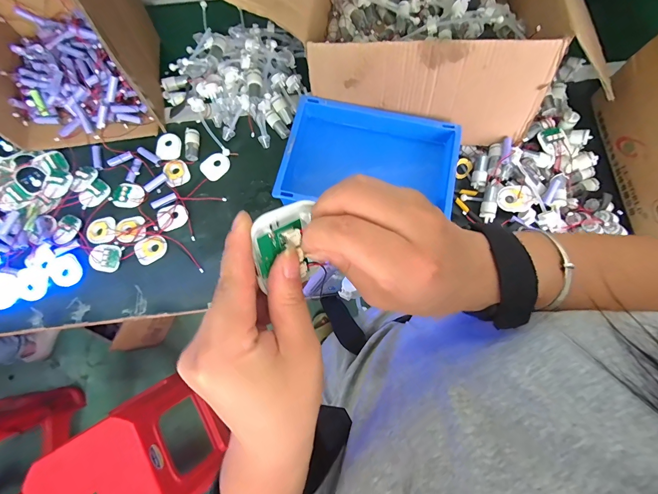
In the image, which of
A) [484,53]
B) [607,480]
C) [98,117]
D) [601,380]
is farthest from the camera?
[98,117]

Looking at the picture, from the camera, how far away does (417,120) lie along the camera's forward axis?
59.3cm

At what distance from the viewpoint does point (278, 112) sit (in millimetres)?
662

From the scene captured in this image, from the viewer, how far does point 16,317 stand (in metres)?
0.573

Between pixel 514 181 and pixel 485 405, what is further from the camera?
pixel 514 181

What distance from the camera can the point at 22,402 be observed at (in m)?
1.044

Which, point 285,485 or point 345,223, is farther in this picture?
point 285,485

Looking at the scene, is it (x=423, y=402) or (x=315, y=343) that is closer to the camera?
(x=315, y=343)

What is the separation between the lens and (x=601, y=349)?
0.158 meters

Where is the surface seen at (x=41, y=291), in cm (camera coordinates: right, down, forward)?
(-53.9, 8.3, 58.2)

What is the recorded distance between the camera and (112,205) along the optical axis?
630mm

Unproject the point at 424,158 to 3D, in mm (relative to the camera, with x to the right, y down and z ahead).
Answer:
(197, -182, 638)

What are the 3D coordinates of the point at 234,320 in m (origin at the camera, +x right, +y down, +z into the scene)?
(-0.042, 0.032, 0.137)

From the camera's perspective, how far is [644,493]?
0.391 feet

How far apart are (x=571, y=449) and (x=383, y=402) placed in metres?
0.100

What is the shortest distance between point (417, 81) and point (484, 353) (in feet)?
1.692

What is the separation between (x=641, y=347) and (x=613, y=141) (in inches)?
27.67

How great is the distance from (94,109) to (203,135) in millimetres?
232

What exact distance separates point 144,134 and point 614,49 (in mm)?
1421

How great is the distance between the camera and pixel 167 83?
0.694 metres

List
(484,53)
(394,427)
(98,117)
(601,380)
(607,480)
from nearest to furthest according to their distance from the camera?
(607,480)
(601,380)
(394,427)
(484,53)
(98,117)

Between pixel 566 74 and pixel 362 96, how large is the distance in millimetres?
513

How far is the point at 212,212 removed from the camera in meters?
0.628
